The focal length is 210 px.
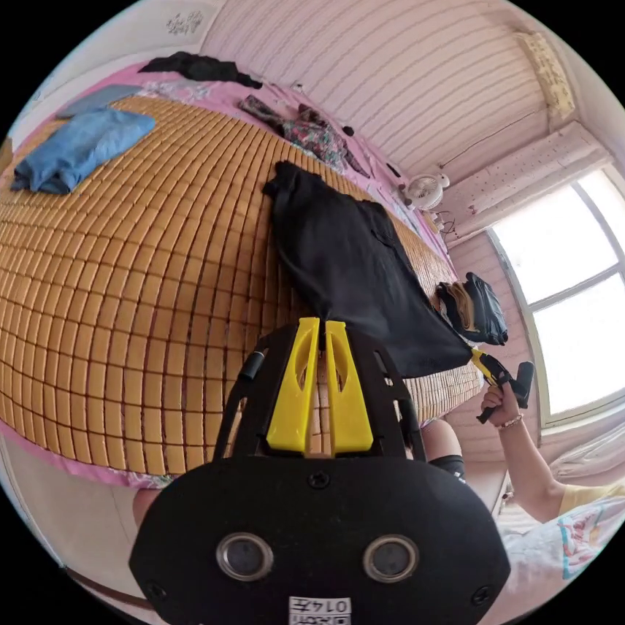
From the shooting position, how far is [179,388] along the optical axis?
0.204 metres

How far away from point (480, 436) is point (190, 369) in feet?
7.211

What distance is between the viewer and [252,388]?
7.7 cm

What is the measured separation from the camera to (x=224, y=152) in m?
0.379

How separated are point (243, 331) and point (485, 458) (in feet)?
7.173

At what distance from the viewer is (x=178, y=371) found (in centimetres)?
21.1

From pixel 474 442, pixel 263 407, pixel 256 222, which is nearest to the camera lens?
pixel 263 407

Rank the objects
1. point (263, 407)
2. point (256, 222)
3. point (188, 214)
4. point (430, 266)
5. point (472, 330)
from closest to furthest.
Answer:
point (263, 407)
point (188, 214)
point (256, 222)
point (472, 330)
point (430, 266)

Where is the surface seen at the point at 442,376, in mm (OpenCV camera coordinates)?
(446, 222, 600)

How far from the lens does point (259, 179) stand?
0.408 m

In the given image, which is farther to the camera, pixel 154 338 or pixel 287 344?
pixel 154 338

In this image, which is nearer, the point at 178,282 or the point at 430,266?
the point at 178,282

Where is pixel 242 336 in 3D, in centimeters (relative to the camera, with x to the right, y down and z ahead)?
(-9.8, 3.2, 27.4)

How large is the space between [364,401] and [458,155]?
99.77 inches

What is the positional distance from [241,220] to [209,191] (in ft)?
0.289

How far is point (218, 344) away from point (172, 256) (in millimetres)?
142

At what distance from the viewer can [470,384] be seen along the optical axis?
2.518 feet

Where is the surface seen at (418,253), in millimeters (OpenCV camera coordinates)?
(491, -279, 860)

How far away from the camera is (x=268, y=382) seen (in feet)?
0.261

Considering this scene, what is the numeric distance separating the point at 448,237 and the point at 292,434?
224.2cm

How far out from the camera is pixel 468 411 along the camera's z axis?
4.675 ft

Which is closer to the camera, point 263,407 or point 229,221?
point 263,407

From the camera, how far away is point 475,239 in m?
1.577
